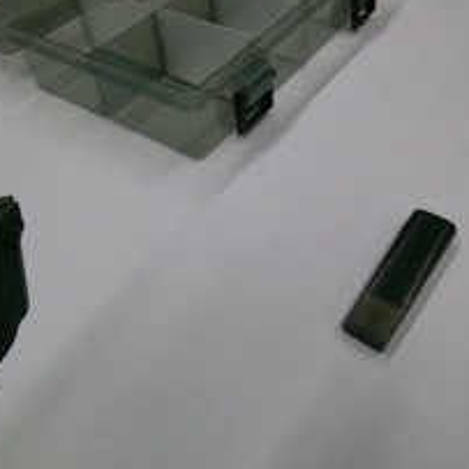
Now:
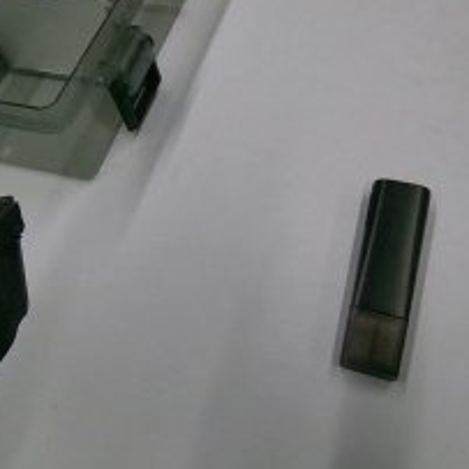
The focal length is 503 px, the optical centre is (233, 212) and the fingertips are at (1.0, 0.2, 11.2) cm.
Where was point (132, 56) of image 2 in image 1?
[257, 79]
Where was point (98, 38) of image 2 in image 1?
[235, 60]
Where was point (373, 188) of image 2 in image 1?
[411, 215]
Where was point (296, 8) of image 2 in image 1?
[394, 82]
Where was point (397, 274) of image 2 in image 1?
[411, 275]
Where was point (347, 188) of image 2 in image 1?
[390, 212]
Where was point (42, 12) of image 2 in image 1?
[204, 36]
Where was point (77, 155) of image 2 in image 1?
[196, 141]
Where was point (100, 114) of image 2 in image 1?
[221, 118]
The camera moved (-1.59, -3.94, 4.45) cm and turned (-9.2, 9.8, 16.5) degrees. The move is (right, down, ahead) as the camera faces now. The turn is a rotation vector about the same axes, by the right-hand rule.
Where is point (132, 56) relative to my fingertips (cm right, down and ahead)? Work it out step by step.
Match in image 1: (257, 79)
Lens distortion: small
Without the rotation = (257, 79) rotated by (9.2, -9.8, -16.5) degrees = (117, -2)
Disparity in y = -2 - 56 = -58 px
Pixels from centre = -2 - 212 = -214 px
Depth = (focal length * move down - pixels from centre * move ahead) / disparity = (503 * (-3.94) - (-214) * 4.45) / (-58) = (-1981.82 - (-952.3)) / (-58) = -1029.52 / (-58) = 17.8 cm
Right of the camera = (x - centre x) * depth / focal length = (132 - 233) * 17.8 / 503 = -3.6 cm
Down from the camera = (y - centre y) * depth / focal length = (56 - 212) * 17.8 / 503 = -5.5 cm
Offset = (right, down, depth) - fingertips = (-3.6, -5.5, 17.8) - (1.0, 0.2, 11.2) = (-4.6, -5.7, 6.6) cm
Between the fingers? no
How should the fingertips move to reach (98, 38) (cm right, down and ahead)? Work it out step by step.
Match in image 1: (235, 60)
Lens distortion: small
Without the rotation = (235, 60) rotated by (9.2, -9.8, -16.5) degrees = (87, -18)
Disparity in y = -18 - 38 = -56 px
Pixels from centre = -18 - 212 = -230 px
Depth = (focal length * move down - pixels from centre * move ahead) / disparity = (503 * (-3.94) - (-230) * 4.45) / (-56) = (-1981.82 - (-1023.5)) / (-56) = -958.32 / (-56) = 17.1 cm
Right of the camera = (x - centre x) * depth / focal length = (98 - 233) * 17.1 / 503 = -4.6 cm
Down from the camera = (y - centre y) * depth / focal length = (38 - 212) * 17.1 / 503 = -5.9 cm
Offset = (right, down, depth) - fingertips = (-4.6, -5.9, 17.1) - (1.0, 0.2, 11.2) = (-5.6, -6.1, 5.9) cm
Between the fingers? no
